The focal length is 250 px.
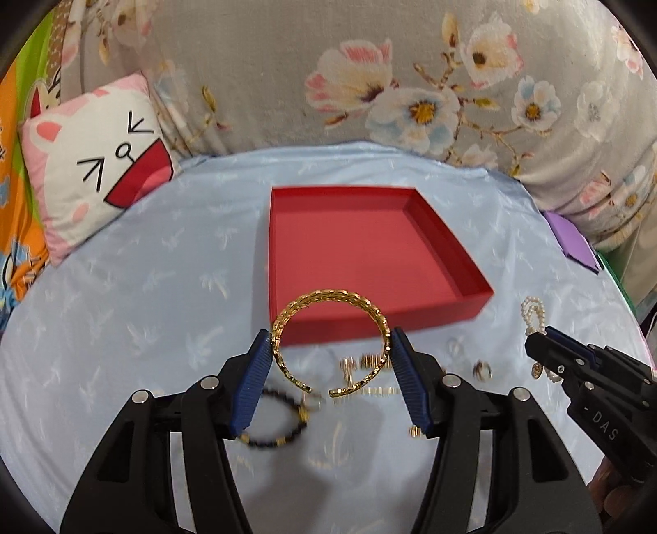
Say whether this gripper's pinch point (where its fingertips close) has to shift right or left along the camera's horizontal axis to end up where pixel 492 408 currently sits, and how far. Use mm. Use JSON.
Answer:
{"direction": "right", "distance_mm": 51}

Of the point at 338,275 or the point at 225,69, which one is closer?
the point at 338,275

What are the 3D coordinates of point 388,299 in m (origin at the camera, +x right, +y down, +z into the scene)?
(0.070, 0.039, 0.290)

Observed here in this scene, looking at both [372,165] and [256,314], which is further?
[372,165]

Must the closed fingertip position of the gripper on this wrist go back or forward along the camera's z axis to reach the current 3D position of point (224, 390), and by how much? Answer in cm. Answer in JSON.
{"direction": "back", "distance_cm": 6.3}

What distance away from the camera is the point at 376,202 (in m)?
0.413

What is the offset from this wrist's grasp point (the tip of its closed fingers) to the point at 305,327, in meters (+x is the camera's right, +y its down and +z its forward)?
(-0.020, 0.017, 0.083)

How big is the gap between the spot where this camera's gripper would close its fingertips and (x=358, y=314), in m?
0.087

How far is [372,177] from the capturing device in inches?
18.48

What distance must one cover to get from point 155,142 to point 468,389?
611 millimetres

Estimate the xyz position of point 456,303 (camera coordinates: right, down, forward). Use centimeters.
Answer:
(13.0, 3.7, 23.3)

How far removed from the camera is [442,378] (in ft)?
0.225

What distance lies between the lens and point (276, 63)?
37.6 cm

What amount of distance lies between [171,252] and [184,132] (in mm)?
369

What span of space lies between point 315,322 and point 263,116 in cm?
48.3

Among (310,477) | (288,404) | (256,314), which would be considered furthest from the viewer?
(256,314)

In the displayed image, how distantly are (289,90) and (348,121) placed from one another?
149 mm

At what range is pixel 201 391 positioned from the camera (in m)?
0.062

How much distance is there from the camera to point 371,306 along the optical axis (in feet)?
0.428

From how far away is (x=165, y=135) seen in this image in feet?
1.587

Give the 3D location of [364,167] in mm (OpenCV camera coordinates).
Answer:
(72, -204, 488)

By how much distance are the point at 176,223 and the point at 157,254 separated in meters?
0.079

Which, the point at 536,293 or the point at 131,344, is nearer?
the point at 131,344

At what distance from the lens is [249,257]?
1.060ft

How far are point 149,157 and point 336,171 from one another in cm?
39.8

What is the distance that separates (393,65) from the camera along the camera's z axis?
37.7 cm

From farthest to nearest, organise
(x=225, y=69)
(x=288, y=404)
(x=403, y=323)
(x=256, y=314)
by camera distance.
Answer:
(x=225, y=69)
(x=256, y=314)
(x=403, y=323)
(x=288, y=404)
